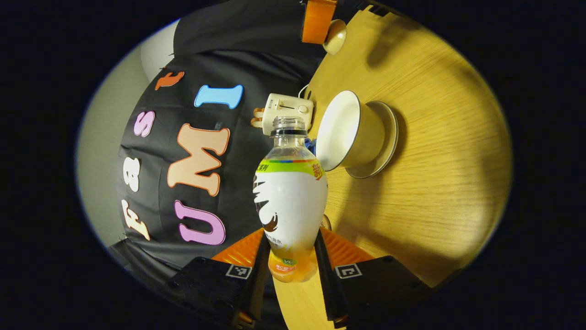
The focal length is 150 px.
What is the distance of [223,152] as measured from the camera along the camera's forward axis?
0.667 meters

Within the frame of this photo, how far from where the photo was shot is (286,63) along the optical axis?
74.9cm

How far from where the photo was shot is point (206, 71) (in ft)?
2.069

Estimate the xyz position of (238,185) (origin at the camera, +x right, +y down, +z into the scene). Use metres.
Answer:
(-0.274, 0.101, 0.688)

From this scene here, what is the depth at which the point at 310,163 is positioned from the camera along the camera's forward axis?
0.333 ft

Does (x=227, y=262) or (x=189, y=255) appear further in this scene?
(x=189, y=255)

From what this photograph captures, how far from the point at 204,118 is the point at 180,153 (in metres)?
0.247

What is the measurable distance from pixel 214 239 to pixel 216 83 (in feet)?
3.370

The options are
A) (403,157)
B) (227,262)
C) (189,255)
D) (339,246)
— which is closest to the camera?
(227,262)

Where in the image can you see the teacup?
[348, 133]

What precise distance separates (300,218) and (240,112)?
771mm

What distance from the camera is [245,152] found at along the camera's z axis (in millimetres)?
702

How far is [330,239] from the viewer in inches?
4.30

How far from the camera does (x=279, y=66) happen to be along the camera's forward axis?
0.731m

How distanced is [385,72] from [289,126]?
8.27 inches

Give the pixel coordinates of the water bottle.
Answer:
(290, 197)

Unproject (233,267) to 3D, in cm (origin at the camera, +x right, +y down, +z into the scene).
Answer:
(-3.6, 6.8, 6.3)

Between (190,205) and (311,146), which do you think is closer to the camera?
(311,146)

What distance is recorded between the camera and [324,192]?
0.344 feet
